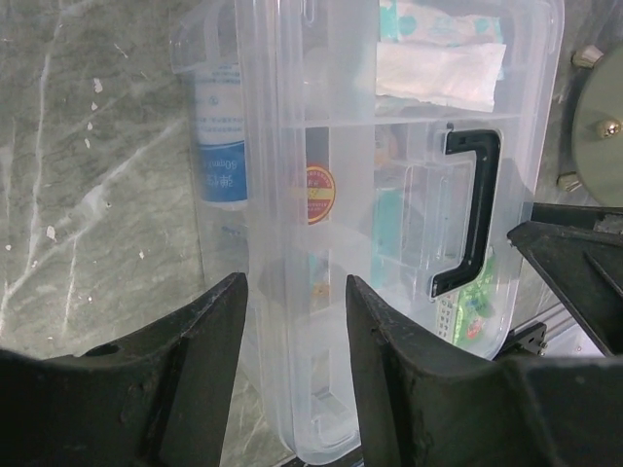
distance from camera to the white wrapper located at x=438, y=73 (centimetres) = 16.6
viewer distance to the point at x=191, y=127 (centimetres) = 23.1
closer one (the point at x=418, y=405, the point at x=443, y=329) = point at x=418, y=405
